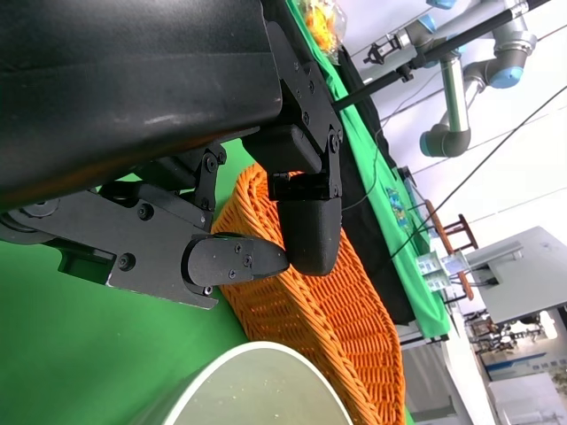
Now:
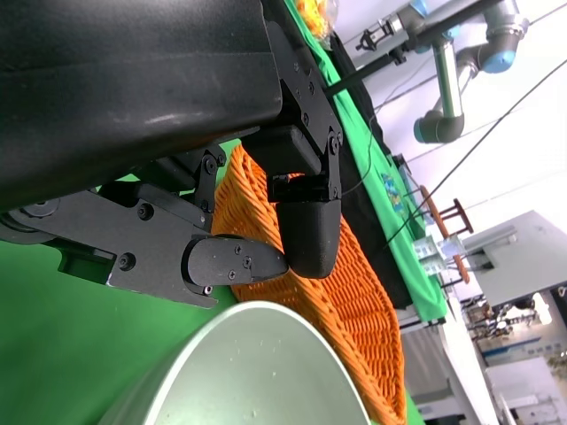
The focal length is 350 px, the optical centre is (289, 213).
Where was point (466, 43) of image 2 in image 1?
[474, 58]
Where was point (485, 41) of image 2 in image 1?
[492, 56]
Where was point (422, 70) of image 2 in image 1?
[429, 84]
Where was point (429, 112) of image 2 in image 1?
[435, 125]
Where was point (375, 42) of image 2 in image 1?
[382, 55]
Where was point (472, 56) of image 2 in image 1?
[480, 71]
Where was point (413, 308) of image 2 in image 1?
[415, 324]
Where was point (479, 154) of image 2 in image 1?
[485, 168]
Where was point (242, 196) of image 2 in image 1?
[246, 223]
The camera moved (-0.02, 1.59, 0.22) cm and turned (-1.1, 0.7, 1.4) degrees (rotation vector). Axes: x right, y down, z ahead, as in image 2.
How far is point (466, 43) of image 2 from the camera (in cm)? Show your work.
Same point in image 1: (474, 58)
Lens distortion: small
With the camera's turn undone = (474, 58) rotated by (1.1, -0.7, -1.4) degrees = (466, 46)
Shift in y = 46 - 43 = 3 px, too small to triangulate
Depth ~ 142.4 cm
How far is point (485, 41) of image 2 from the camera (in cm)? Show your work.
Same point in image 1: (492, 56)
Lens distortion: small
With the camera's turn undone = (492, 56) rotated by (1.1, -0.7, -1.4) degrees = (484, 44)
Shift in y = 44 - 41 = 3 px, too small to triangulate
Depth ~ 140.0 cm
